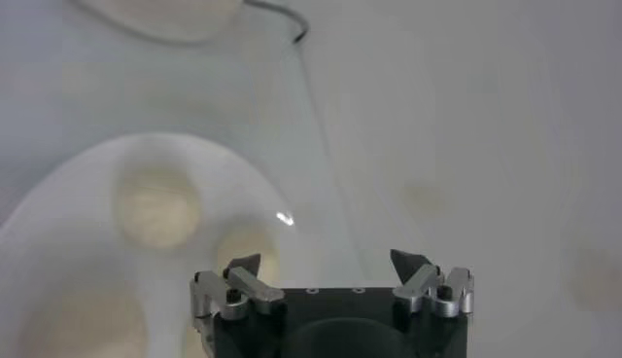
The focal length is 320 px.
Find the distance between the point at (x=501, y=340) and the camera. 18 inches
Does the point at (x=480, y=83) sit beyond the 9 inches mark from the camera? (Y/N) Y
The point at (x=293, y=307) and the point at (x=156, y=55): distance? 15 inches
For this image, determine the depth of the point at (x=415, y=142). 20 inches
